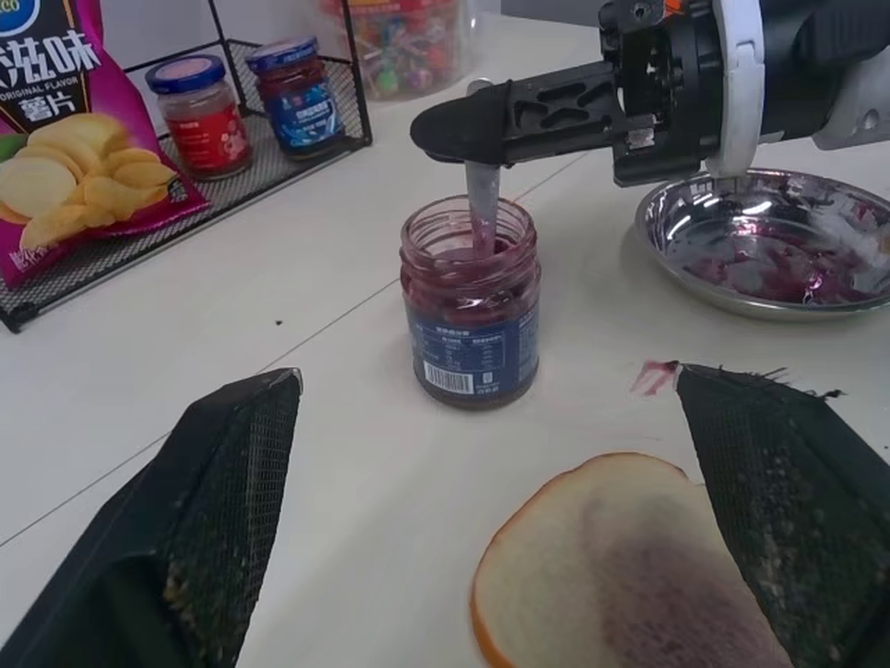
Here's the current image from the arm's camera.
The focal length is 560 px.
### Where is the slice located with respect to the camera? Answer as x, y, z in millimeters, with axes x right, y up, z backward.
(54, -76, -178)

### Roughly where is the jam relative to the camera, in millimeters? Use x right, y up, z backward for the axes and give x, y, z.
(10, 12, -212)

